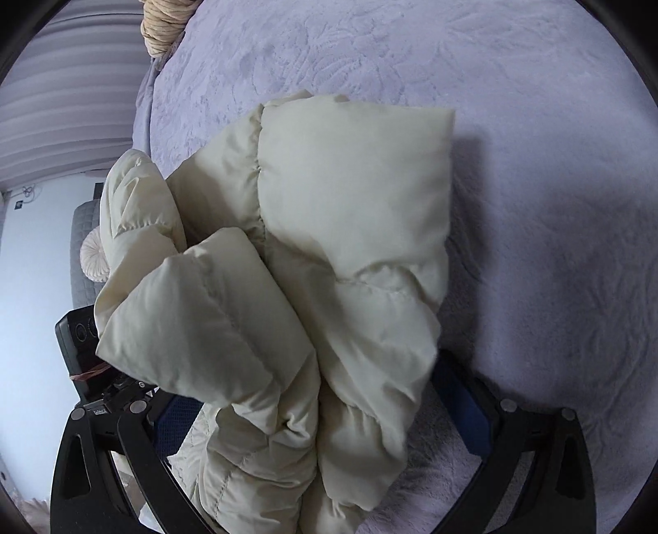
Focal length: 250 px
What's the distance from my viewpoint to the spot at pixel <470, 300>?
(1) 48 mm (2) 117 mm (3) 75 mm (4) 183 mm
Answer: (3)
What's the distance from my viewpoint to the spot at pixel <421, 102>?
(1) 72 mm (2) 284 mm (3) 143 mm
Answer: (1)
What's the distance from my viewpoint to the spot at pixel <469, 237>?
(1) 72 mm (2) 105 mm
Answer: (1)
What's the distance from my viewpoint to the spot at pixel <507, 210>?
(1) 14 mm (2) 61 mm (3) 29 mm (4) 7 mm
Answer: (2)
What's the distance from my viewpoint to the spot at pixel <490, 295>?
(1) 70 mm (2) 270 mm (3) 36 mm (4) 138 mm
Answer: (1)
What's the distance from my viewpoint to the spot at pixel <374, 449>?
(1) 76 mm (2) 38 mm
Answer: (1)
